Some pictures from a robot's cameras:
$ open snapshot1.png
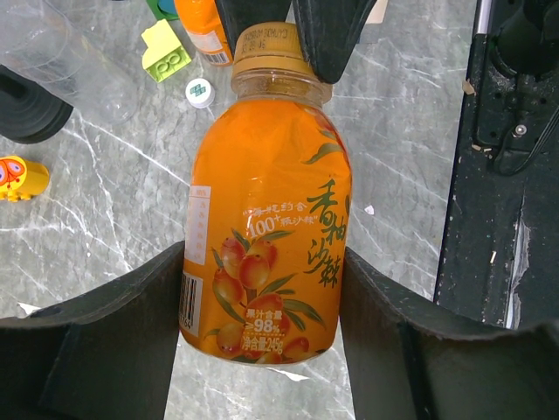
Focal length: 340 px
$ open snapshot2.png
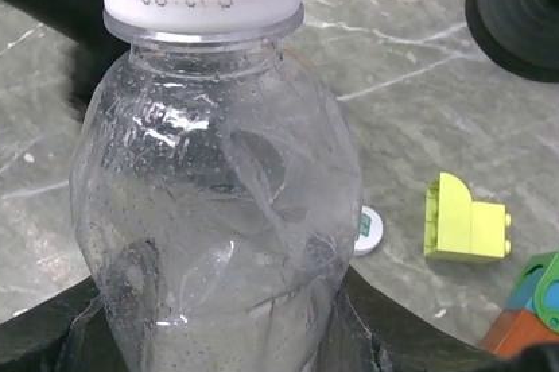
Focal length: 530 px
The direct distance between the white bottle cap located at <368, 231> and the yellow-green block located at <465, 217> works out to 5.8 centimeters.
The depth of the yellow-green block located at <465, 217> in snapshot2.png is 30.9 centimeters.
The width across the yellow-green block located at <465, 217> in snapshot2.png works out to 4.8 centimeters.
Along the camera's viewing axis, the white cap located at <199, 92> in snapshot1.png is 36.9 centimeters out.
